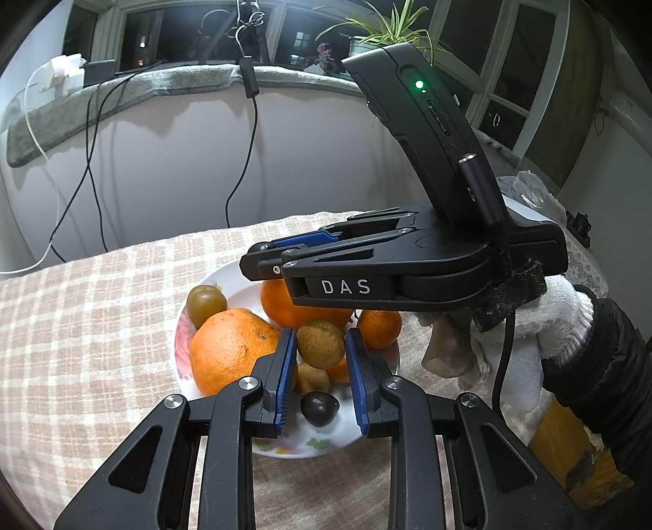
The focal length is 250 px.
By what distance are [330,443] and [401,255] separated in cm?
13.0

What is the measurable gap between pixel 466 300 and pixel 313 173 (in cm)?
45.8

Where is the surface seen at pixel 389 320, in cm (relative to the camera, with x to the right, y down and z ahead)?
(5.0, 3.6, 17.6)

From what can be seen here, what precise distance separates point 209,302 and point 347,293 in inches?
4.58

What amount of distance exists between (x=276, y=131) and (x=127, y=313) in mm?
356

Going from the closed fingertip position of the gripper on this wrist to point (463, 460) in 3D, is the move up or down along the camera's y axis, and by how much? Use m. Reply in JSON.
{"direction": "down", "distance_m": 0.019}

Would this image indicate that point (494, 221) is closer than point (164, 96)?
Yes

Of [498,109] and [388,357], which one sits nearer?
[388,357]

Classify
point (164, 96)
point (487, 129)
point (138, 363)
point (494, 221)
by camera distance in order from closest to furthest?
point (494, 221) → point (138, 363) → point (164, 96) → point (487, 129)

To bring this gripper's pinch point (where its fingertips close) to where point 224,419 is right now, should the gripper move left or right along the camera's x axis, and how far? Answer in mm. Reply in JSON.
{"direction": "left", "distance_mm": 28}

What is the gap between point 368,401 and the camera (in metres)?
0.072

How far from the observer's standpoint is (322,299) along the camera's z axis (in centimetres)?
10.1

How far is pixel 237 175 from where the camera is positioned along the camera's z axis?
0.405 m

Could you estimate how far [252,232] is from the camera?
0.992 feet

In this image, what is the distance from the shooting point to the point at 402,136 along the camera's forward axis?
0.075 meters

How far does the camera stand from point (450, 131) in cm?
6.7

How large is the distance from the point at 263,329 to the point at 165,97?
14.06 inches

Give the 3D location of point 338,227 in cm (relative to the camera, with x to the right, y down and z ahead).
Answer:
(1.2, -3.0, 17.2)

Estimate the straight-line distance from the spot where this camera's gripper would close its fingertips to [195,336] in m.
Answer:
0.077

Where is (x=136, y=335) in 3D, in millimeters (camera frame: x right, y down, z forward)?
(-166, 58, 174)

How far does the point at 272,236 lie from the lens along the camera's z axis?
1.002ft

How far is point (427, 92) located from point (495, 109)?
7.106 feet

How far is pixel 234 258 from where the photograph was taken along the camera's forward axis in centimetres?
26.7

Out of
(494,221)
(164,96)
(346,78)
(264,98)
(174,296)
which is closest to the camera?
(494,221)

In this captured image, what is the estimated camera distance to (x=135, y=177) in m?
0.308

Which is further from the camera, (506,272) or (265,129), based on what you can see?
(265,129)

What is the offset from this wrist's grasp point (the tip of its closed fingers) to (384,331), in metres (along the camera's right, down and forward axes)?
(0.046, 0.009, 0.045)
